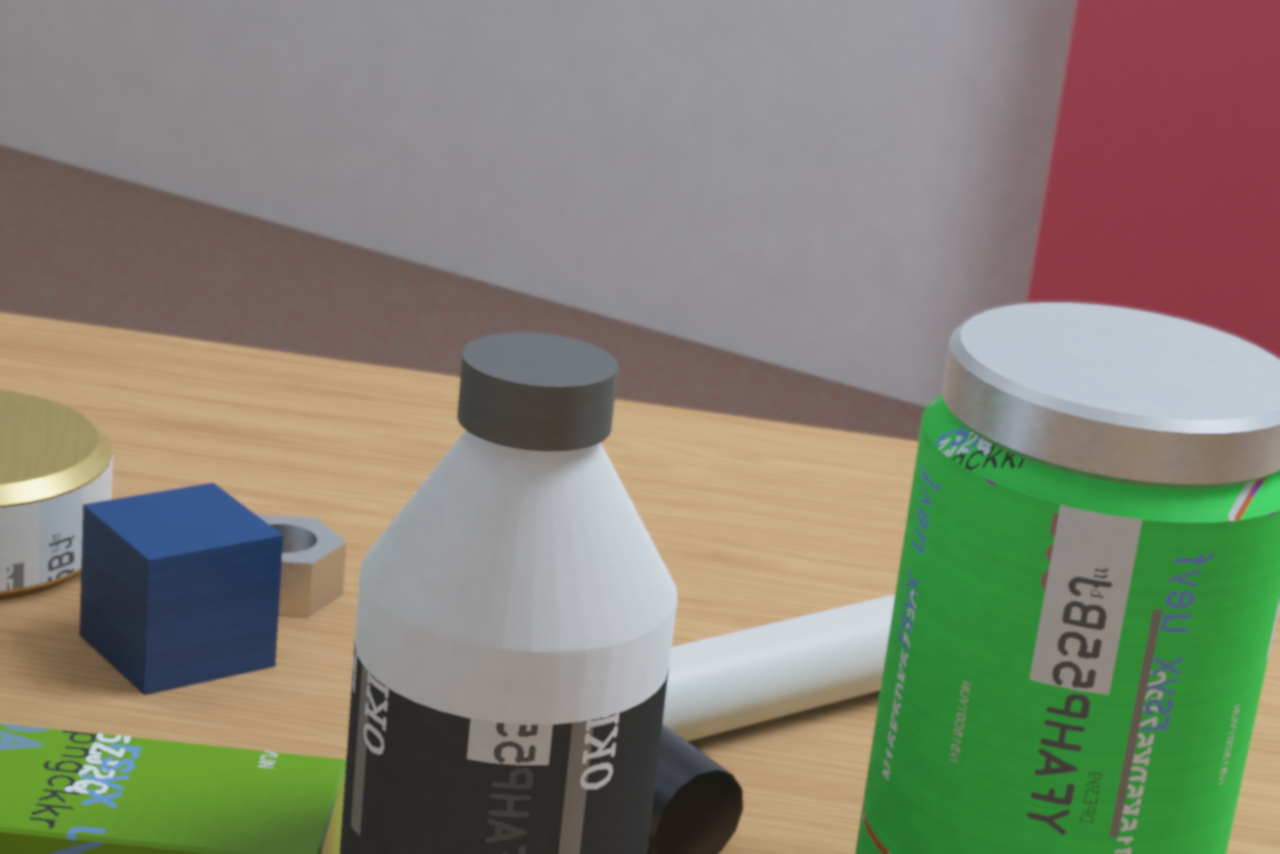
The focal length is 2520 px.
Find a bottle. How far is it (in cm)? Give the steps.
Location: (512, 630)
Edges: (359, 587), (675, 610)
Size in the image = sqrt((675 - 359)**2 + (610 - 587)**2) = 317 px
Real size ~ 6.1 cm
Depth = focal length * real size / size in the image = 2520 * 6.1 / 317 = 48.5 cm
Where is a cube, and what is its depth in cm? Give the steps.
Location: (179, 587)
Edges: (80, 605), (280, 572)
Size in the image = sqrt((280 - 80)**2 + (605 - 572)**2) = 203 px
Real size ~ 5.7 cm
Depth = focal length * real size / size in the image = 2520 * 5.7 / 203 = 70.8 cm
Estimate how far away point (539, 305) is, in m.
3.186
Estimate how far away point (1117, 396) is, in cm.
50.9
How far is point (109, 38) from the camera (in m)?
3.458
